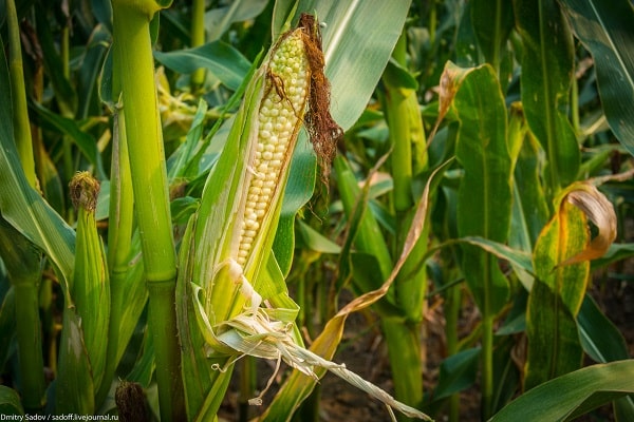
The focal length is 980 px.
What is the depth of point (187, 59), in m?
1.05
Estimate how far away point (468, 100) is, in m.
1.01
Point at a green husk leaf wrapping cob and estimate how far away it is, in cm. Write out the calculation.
Location: (254, 219)
Endpoints: (200, 416), (304, 14)
Span in pixels = √((304 - 200)² + (416 - 14)²) = 415 px
Real span ≈ 29.3 cm
Depth = focal length · real span / span in pixels = 980 · 29.3 / 415 = 69.2 cm
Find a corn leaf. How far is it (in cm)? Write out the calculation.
Location: (337, 324)
Endpoints: (274, 419), (445, 164)
Span in pixels = √((445 - 274)² + (419 - 164)²) = 307 px
Real span ≈ 26.6 cm
Depth = focal length · real span / span in pixels = 980 · 26.6 / 307 = 84.9 cm
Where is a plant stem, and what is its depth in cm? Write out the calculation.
Location: (403, 209)
Endpoints: (403, 35), (403, 418)
Span in pixels = 418 - 35 = 383 px
Real span ≈ 42.4 cm
Depth = focal length · real span / span in pixels = 980 · 42.4 / 383 = 108.5 cm
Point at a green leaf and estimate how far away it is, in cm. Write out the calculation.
Location: (483, 179)
Endpoints: (477, 68), (489, 310)
Span in pixels = √((489 - 477)² + (310 - 68)²) = 242 px
Real span ≈ 25.8 cm
Depth = focal length · real span / span in pixels = 980 · 25.8 / 242 = 104.5 cm
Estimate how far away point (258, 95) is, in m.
0.68
